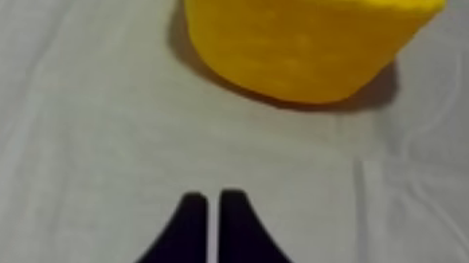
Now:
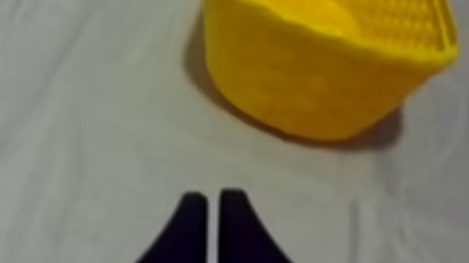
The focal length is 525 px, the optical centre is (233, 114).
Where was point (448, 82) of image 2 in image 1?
[441, 38]
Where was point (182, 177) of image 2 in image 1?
[175, 154]
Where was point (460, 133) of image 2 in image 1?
[459, 87]
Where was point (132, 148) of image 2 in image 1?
[121, 130]
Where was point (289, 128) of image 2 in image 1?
[282, 94]
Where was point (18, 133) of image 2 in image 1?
[3, 126]
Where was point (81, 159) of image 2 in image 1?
[70, 145]
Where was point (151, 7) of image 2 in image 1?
out of view
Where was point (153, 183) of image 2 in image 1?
[146, 162]
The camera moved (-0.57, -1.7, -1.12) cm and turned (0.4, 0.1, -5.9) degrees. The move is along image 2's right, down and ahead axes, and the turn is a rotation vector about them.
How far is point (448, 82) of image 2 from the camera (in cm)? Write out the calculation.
Match in image 1: (441, 38)
Lens distortion: too large to triangulate
Depth by eye ≈ 48.7 cm
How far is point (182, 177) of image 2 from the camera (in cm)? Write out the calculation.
Match in image 1: (175, 154)
Lens distortion: small
With the camera's turn undone = (175, 154) rotated by (-0.4, -0.1, 5.9) degrees = (170, 151)
Parallax in y = 151 − 177 = -26 px
Pixels from centre = 151 − 114 = 37 px
Depth = (focal length × move down − pixels from centre × move ahead) / parallax = (525 × (-1.7) − 37 × (-1.12)) / (-26) = (-892.5 − (-41.44)) / (-26) = -851.06 / (-26) = 32.7 cm
